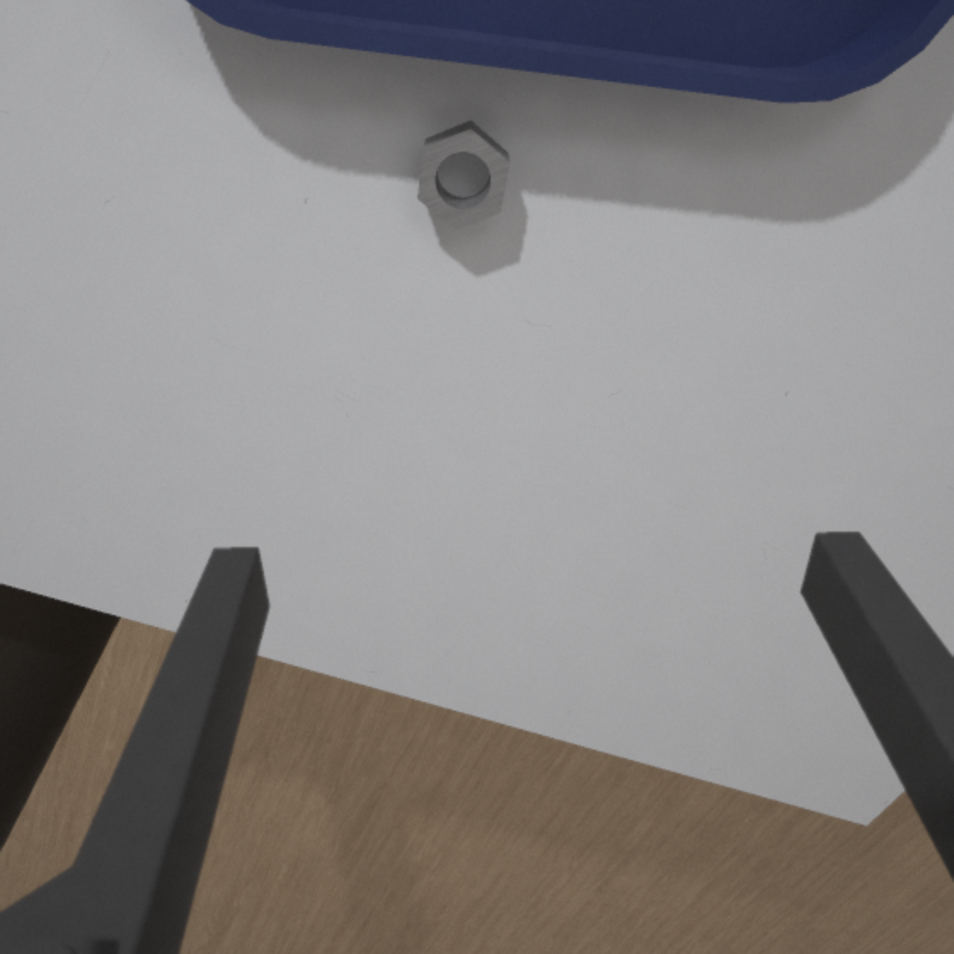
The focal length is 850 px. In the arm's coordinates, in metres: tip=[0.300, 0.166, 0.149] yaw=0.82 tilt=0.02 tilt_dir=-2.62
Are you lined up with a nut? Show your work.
Nut: at (477, 201)
Where the gripper would land: (499, 202)
Error right in the picture ≈ -0.007 m
Error up in the picture ≈ 0.003 m
Picture right, in the arm's axes = (cos(yaw), sin(yaw)) = (cos(0.82), sin(0.82)) = (0.682, 0.731)
Picture up, in the arm's axes = (-sin(yaw), cos(yaw)) = (-0.731, 0.682)
Move = error right × picture right + error up × picture up = -0.007 × (0.682, 0.731) + 0.003 × (-0.731, 0.682) = (-0.007, -0.003) m
Target = tip + move = (0.300, 0.166) + (-0.007, -0.003) = (0.293, 0.163) m
Length of the move = √((-0.007)² + (-0.003)²) = 0.008 m
Lined up (within 0.02 m)? 0.008 < 0.02, so yes
